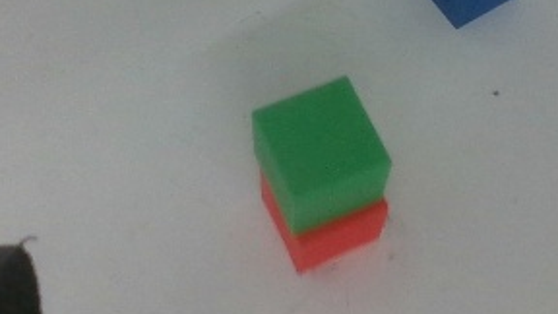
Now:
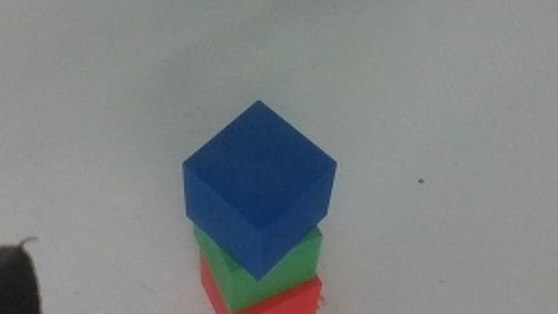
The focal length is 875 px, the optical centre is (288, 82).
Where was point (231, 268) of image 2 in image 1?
[294, 192]
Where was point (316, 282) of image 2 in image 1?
[383, 203]
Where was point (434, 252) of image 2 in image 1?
[509, 170]
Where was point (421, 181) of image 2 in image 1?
[496, 92]
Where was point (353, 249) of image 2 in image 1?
[421, 164]
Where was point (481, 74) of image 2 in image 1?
out of view
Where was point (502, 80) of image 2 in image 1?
out of view
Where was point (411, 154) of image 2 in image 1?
[486, 63]
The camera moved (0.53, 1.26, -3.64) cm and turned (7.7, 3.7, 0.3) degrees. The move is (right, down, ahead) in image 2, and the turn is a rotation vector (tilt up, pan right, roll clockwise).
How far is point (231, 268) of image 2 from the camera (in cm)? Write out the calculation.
Match in image 1: (294, 192)
Lens distortion: small
Corrected for the turn = (294, 192) rotated by (-7.7, -3.7, -0.3) degrees = (238, 315)
Disparity in y = 315 − 268 = 47 px
Pixels from centre = 315 − 82 = 233 px
Depth = (focal length × move down − pixels from centre × move ahead) / disparity = (875 × 1.26 − 233 × (-3.64)) / 47 = (1102.5 − (-848.12)) / 47 = 1950.62 / 47 = 41.5 cm
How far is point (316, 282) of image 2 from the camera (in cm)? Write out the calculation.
Match in image 1: (383, 203)
Lens distortion: small
Corrected for the turn = (383, 203) rotated by (-7.7, -3.7, -0.3) degrees = (329, 325)
Disparity in y = 325 − 282 = 43 px
Pixels from centre = 325 − 82 = 243 px
Depth = (focal length × move down − pixels from centre × move ahead) / disparity = (875 × 1.26 − 243 × (-3.64)) / 43 = (1102.5 − (-884.52)) / 43 = 1987.02 / 43 = 46.2 cm
